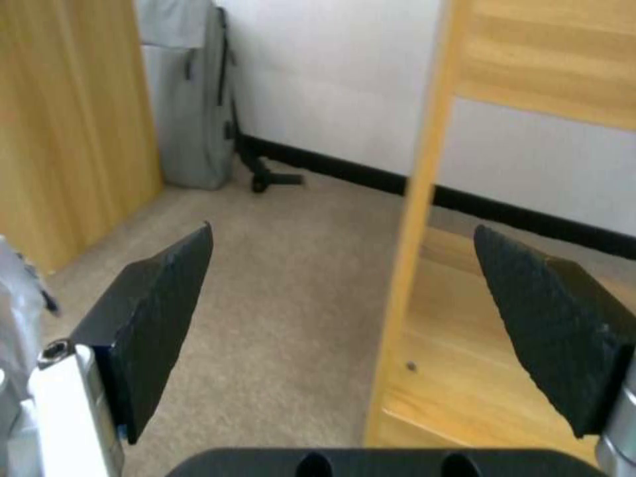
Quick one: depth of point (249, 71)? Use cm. About 98.9 cm.
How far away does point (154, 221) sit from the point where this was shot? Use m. About 0.813 m.
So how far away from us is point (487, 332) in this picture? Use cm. About 52.1 cm.
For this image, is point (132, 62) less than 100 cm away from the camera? Yes.
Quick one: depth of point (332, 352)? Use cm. About 59.5 cm.
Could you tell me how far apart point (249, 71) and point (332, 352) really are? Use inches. About 28.1 in.
